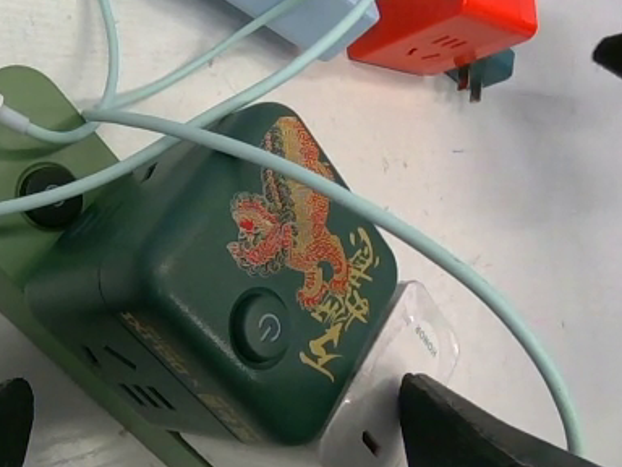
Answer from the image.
The point at [486, 312] has a depth from the camera of 35 cm.
The camera's distance to the point at [133, 94] comes out to 21 cm.
When the point at [556, 279] and the point at [282, 229] are compared by distance to the camera, the closer is the point at [282, 229].
The distance between the lens and the point at [206, 130] is 13 cm.
The estimated distance from the point at [88, 10] to the point at [556, 279] is 32 cm.
The depth at the point at [42, 4] is 19 cm.
The distance from the camera to the point at [88, 10] is 20 cm.
